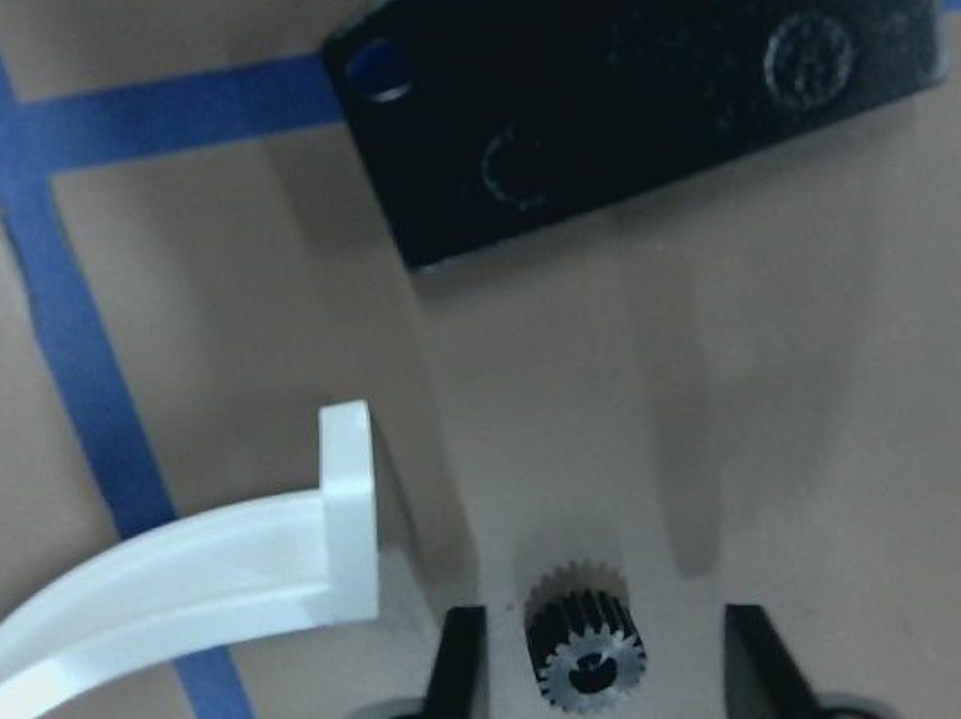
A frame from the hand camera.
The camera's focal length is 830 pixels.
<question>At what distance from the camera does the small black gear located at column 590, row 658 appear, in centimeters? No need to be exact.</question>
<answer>Approx. 16 cm</answer>
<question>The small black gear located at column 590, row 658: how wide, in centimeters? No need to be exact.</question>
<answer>Approx. 2 cm</answer>
